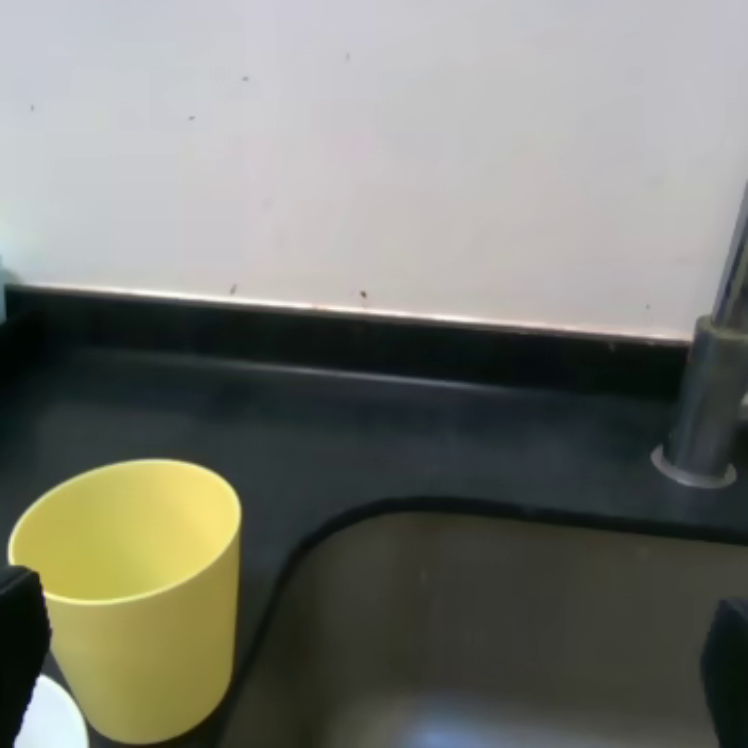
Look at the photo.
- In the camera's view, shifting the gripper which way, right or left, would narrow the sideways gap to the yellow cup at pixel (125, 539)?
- left
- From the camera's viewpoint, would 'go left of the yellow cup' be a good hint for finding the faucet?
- no
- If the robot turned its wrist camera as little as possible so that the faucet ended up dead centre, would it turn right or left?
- right
